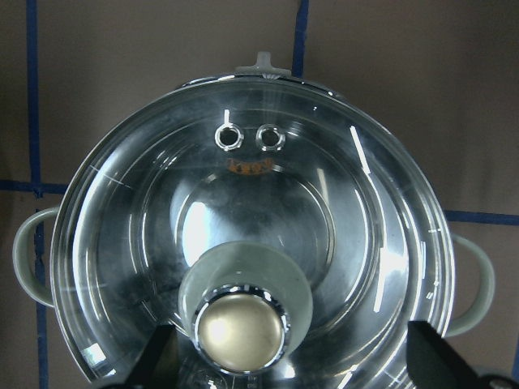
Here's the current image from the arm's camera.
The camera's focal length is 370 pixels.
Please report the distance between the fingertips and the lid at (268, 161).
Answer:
15.5 cm
